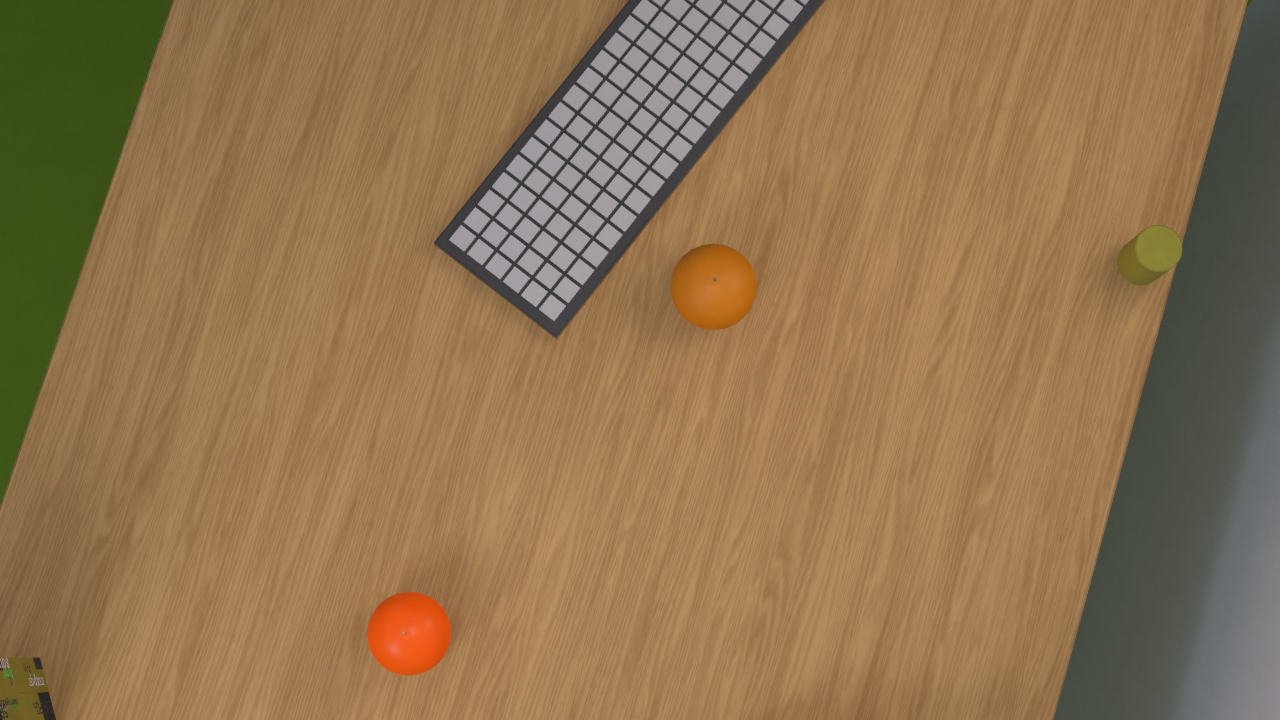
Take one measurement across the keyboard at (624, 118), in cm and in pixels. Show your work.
Actual size ≈ 13.0 cm
Opposite edges: (569, 74), (690, 170)
Apparent size = √((690 - 569)² + (170 - 74)²) = 154 px
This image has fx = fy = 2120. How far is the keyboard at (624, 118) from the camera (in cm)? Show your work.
Depth = focal length × actual size / apparent size = 2120 × 13.0 / 154 = 179.0 cm
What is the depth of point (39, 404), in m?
1.76
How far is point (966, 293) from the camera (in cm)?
177.3
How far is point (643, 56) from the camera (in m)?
1.78
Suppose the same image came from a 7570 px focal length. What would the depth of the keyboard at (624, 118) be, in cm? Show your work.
Depth = focal length × actual size / apparent size = 7570 × 13.0 / 154 = 639.0 cm
